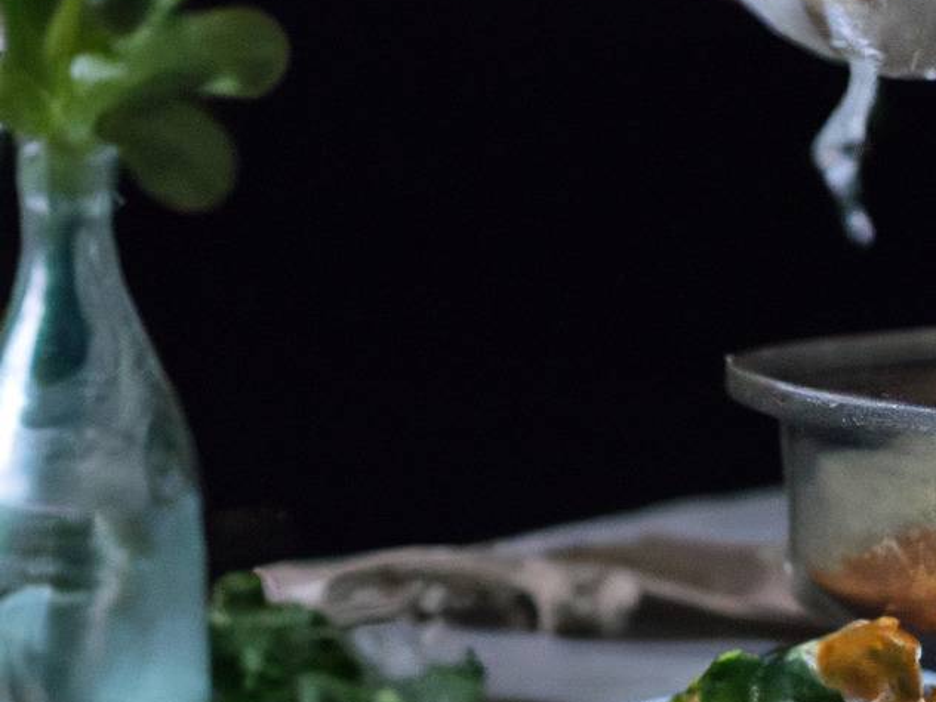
The scene depth at the clear glass bottle neck is 883 millimetres.
The distance between the lens and the spinach leaf at (x=329, y=693) is 912 millimetres.
In the depth comparison of the crumpled linen cloth and pixel (x=766, y=683), the closer one is pixel (x=766, y=683).
The distance separating the clear glass bottle neck at (x=64, y=188) and the crumpled linen cloth at (x=545, y=584) is roughly 255 millimetres.
The distance from the camera to pixel (x=136, y=406) is 893 millimetres.
The z-distance from the camera to pixel (x=5, y=535) is 878 millimetres.
From the lens, pixel (x=622, y=628) is about 1087 millimetres away.
